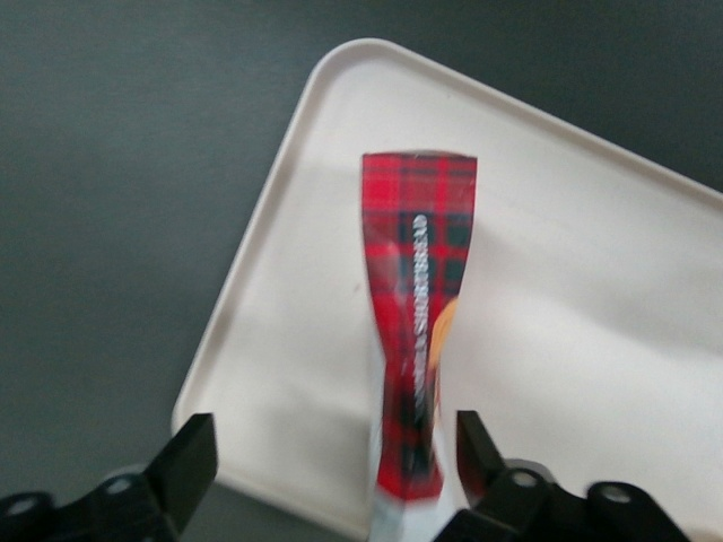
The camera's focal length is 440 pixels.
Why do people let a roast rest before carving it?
Resting lets the meat hold on to more of its juices when it's cut.
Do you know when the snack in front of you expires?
I can't tell its expiry date from this view.
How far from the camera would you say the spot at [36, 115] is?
roughly 24.9 cm
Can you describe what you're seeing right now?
I see a red tartan shortbread packet on an off-white tray, which rests on a dark grey surface, with black gripper fingers at the bottom of the view.
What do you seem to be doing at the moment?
I seem to be picking up a packaged snack from a tray or placing it there.
